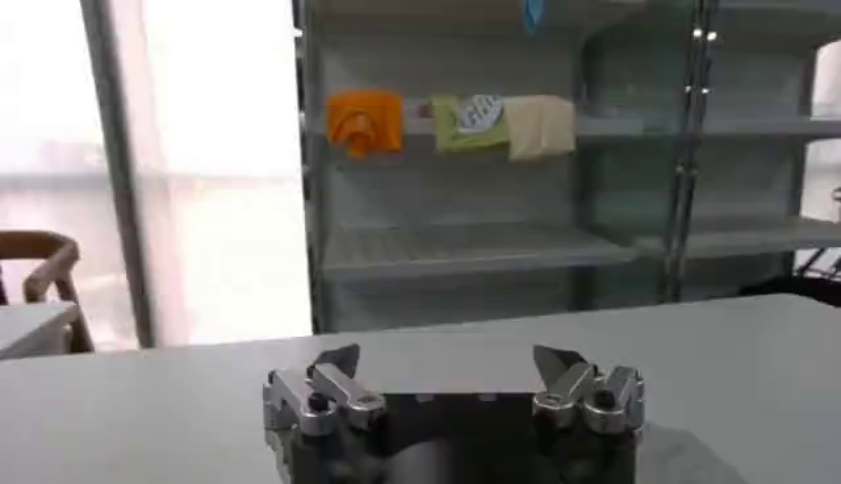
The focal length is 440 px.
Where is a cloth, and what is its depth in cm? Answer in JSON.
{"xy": [363, 111], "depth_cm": 103.1}
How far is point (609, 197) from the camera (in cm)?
142.0
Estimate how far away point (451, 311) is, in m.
1.57
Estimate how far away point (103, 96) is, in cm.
147.5
